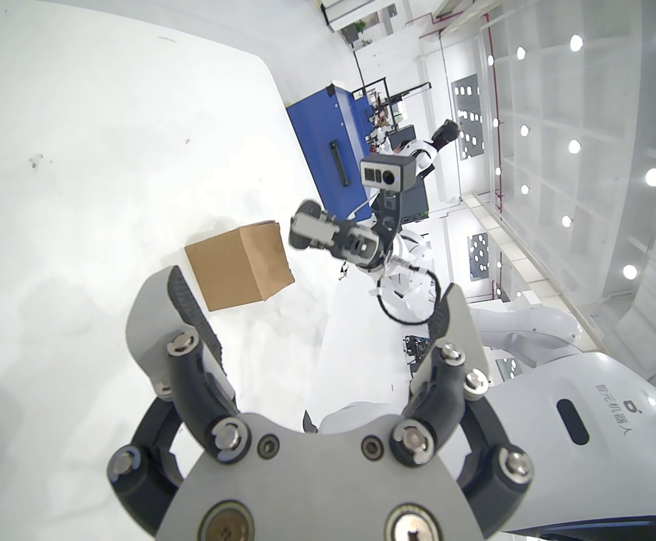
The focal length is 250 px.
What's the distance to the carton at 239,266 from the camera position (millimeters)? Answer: 258
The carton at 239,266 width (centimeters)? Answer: 11
